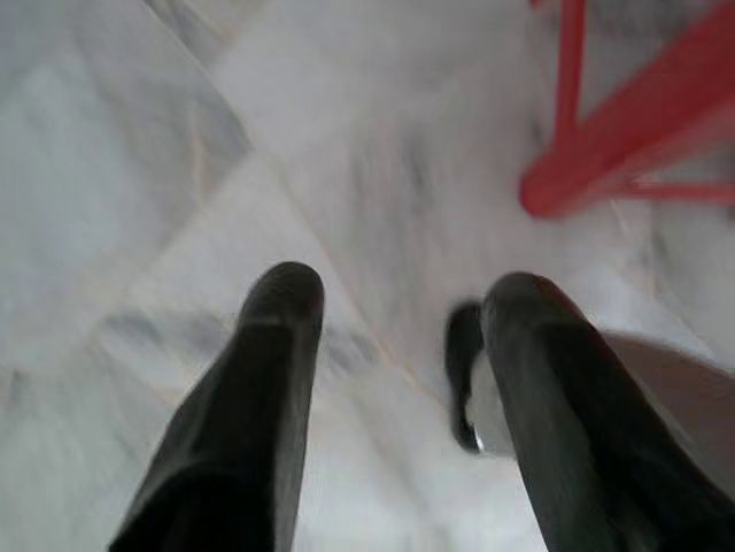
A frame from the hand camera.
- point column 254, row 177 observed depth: 65.2 cm.
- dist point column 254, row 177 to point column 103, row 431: 41.4 cm.
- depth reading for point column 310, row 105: 65.4 cm.
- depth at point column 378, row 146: 64.9 cm.
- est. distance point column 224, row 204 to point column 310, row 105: 18.4 cm.
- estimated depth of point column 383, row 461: 63.6 cm.
